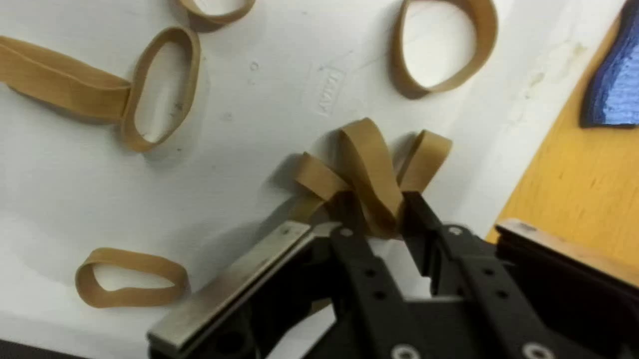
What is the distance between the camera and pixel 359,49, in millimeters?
The depth is 157 mm.
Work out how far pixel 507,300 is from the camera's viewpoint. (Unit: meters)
Roughly 0.089 m from the viewpoint.
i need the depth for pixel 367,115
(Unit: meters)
I'd estimate 0.167 m.
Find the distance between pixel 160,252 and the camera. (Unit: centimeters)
I'd estimate 18.7 cm.
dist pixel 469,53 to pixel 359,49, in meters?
Straight line: 0.048 m.
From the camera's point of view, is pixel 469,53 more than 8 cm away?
yes
